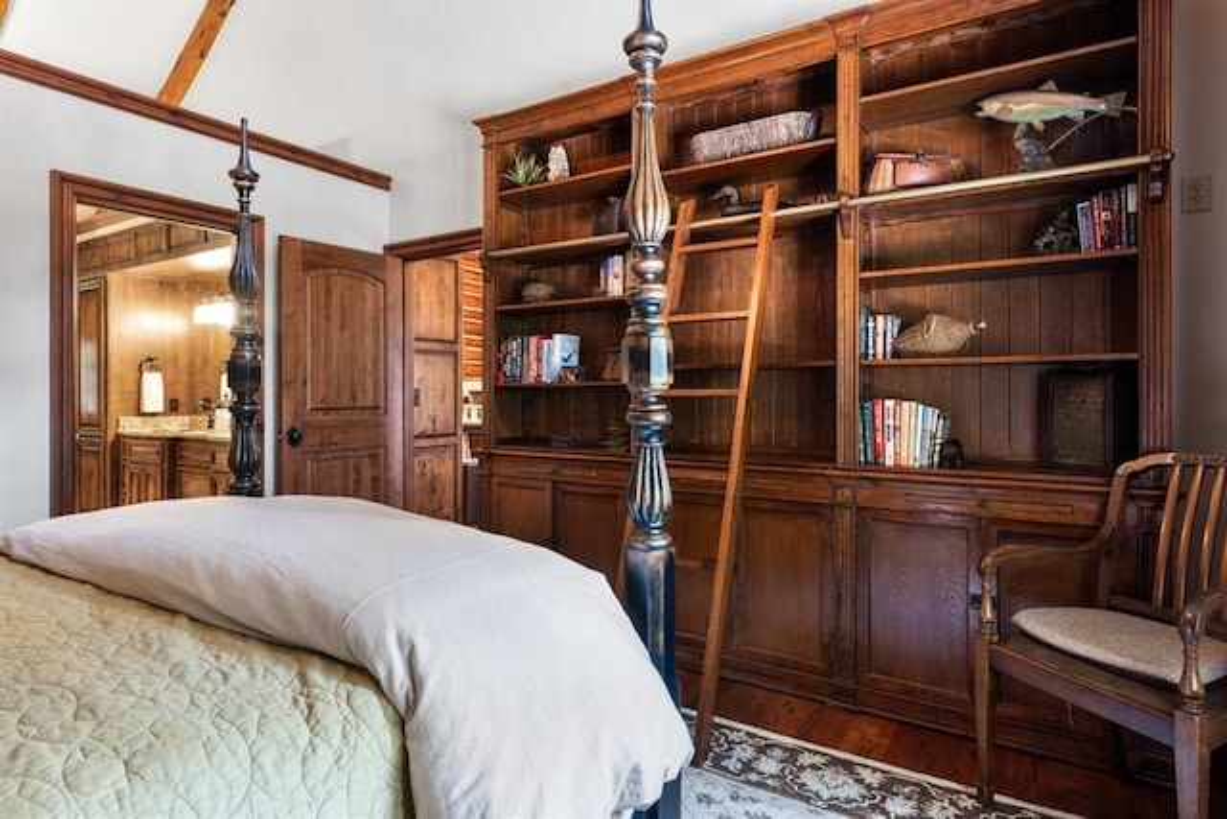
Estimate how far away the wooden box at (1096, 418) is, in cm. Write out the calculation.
Edge pixels: (1093, 365), (1093, 470)
Real size ~ 34.3 cm
Size in pixels = 470 - 365 = 105 px
Focal length ~ 690 px
Depth = focal length * real size / size in pixels = 690 * 34.3 / 105 = 225.4 cm
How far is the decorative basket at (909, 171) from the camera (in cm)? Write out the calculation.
Edge pixels: (866, 180), (966, 165)
Real size ~ 36.2 cm
Size in pixels = sqrt((966 - 866)**2 + (180 - 165)**2) = 101 px
Depth = focal length * real size / size in pixels = 690 * 36.2 / 101 = 247.3 cm
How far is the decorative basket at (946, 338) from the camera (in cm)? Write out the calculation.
Edge pixels: (900, 332), (985, 330)
Real size ~ 29.9 cm
Size in pixels = sqrt((985 - 900)**2 + (332 - 330)**2) = 85 px
Depth = focal length * real size / size in pixels = 690 * 29.9 / 85 = 242.7 cm
